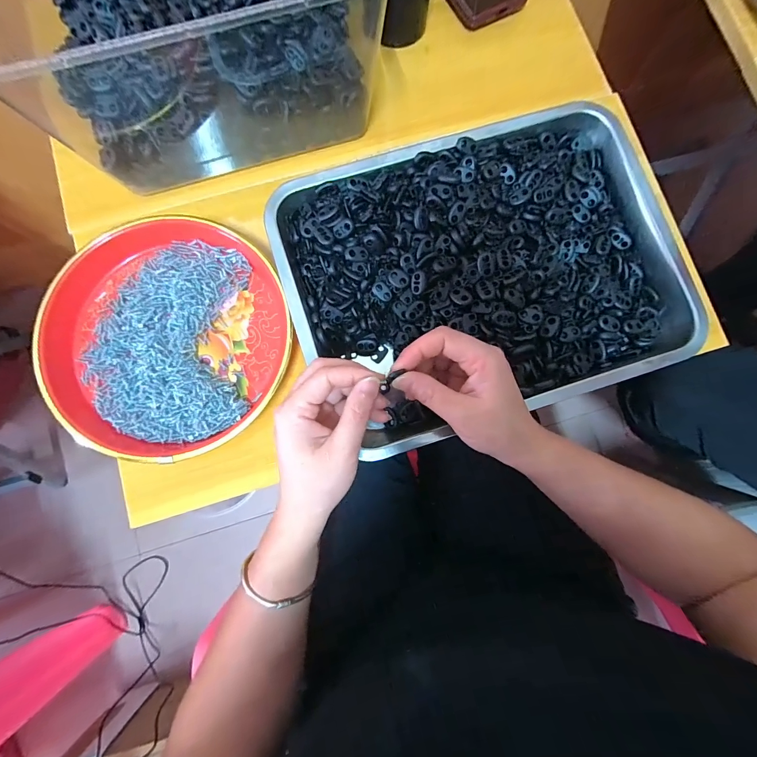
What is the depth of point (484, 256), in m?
0.308
